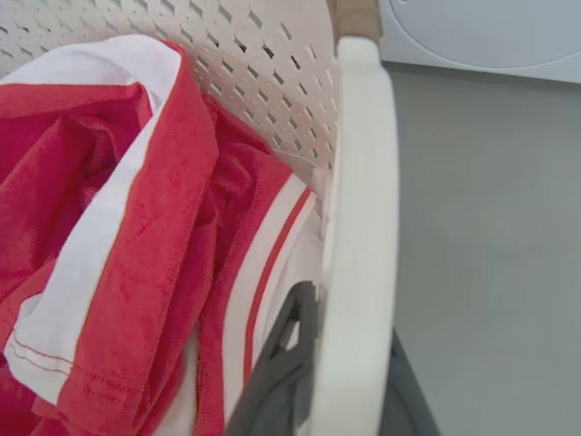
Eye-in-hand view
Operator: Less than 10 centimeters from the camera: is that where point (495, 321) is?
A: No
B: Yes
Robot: A
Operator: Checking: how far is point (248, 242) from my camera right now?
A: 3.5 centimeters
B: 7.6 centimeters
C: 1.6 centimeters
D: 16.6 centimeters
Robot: D
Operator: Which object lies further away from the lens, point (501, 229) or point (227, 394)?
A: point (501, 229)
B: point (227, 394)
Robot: A
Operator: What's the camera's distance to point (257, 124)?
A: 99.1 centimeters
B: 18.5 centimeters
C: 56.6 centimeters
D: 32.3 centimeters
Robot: B
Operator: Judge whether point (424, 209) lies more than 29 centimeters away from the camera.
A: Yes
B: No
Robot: B
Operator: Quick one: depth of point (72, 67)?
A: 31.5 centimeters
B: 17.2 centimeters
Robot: B
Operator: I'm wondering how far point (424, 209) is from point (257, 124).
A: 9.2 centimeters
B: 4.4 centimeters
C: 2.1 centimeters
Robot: A
